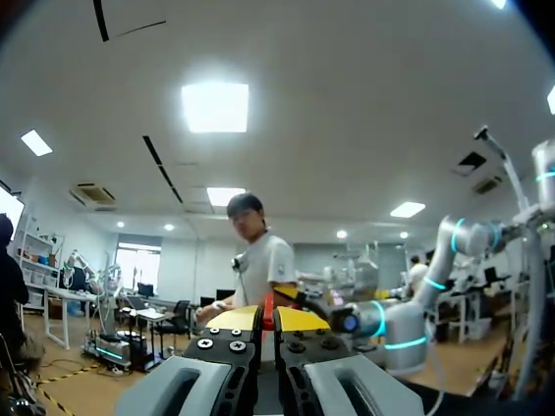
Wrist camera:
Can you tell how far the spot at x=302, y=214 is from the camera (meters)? 4.051 meters
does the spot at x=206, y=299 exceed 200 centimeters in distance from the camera Yes
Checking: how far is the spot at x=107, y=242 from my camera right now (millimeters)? 4376 millimeters
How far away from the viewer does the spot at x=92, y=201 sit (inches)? 117.7 inches
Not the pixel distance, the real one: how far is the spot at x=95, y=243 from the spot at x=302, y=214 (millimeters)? 5267 millimeters
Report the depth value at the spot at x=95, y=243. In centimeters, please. 383.0 centimeters
